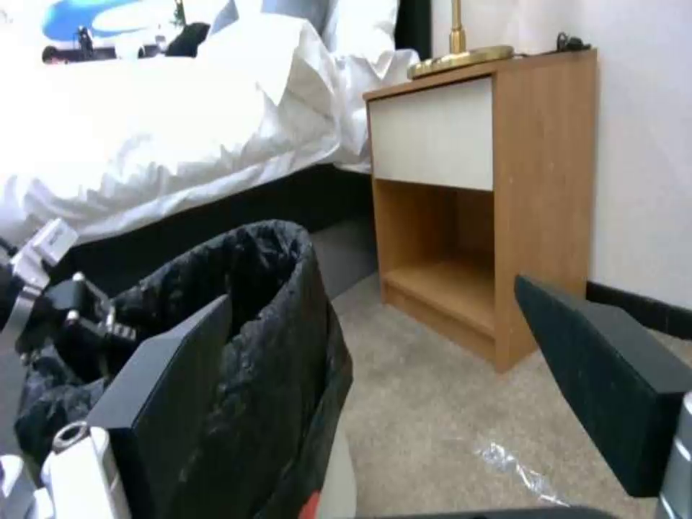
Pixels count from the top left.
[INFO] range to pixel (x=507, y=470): 515 millimetres
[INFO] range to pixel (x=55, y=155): 616 millimetres
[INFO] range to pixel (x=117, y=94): 669 millimetres
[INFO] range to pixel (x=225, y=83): 758 millimetres
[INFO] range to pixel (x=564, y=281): 761 millimetres
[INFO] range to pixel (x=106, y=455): 70 millimetres
